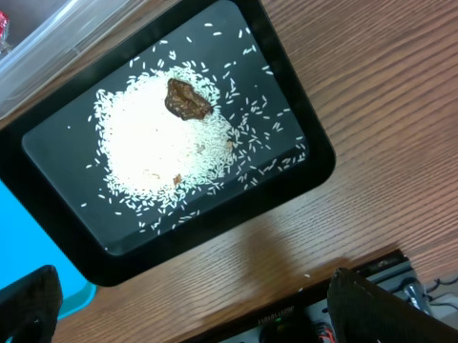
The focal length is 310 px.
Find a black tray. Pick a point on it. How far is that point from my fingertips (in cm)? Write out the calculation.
Where the fingertips would meet: at (192, 283), depth ~ 9.5 cm
Black tray: at (39, 157), depth ~ 31.8 cm
Forward = object depth - fingertip depth = 31.8 - 9.5 = 22.3 cm
Right of the fingertips ~ -15.8 cm
Down from the fingertips ~ -4.8 cm
Straight-line distance = sqrt(forward**2 + right**2 + down**2) = sqrt(22.3**2 + (-15.8)**2 + (-4.8)**2) = 27.7 cm
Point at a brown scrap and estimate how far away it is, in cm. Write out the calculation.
Position in the image: (186, 104)
Opposite edges: (168, 87), (201, 118)
Apparent span = sqrt((201 - 168)**2 + (118 - 87)**2) = 45 px
Actual span ~ 4.2 cm
Depth = focal length * actual span / apparent span = 310 * 4.2 / 45 = 28.9 cm
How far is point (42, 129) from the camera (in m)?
0.307
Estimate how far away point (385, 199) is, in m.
0.313
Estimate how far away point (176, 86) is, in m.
0.281
